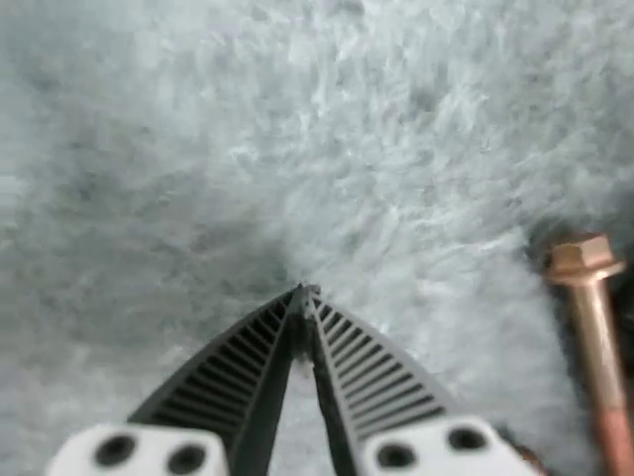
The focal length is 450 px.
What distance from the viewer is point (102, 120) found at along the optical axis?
14.8cm

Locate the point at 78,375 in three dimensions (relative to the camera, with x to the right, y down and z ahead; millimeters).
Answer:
(-77, 44, 144)

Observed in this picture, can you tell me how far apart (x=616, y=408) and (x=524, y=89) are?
98 mm

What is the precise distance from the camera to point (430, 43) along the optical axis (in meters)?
0.14

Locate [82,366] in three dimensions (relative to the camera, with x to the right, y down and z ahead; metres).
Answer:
(-0.076, 0.041, 0.145)

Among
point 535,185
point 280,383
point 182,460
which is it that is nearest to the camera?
point 182,460

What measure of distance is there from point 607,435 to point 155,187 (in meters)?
0.16

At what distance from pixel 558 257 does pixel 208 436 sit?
106 millimetres

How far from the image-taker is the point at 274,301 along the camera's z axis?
125 mm

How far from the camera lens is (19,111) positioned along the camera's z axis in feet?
0.49

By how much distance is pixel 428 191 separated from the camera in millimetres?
140

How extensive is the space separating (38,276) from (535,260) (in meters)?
0.16

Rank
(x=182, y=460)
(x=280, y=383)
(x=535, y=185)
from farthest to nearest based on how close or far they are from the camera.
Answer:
(x=535, y=185)
(x=280, y=383)
(x=182, y=460)

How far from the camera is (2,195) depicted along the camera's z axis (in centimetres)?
14.9

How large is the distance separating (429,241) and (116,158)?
0.345ft

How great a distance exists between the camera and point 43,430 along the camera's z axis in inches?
5.68

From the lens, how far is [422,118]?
0.14 meters

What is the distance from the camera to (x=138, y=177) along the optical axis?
146mm

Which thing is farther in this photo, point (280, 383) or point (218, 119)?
point (218, 119)

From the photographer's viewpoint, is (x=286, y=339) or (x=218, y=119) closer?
(x=286, y=339)

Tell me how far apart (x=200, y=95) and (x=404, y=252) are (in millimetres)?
84

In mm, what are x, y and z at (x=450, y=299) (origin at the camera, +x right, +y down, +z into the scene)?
(41, 19, 138)
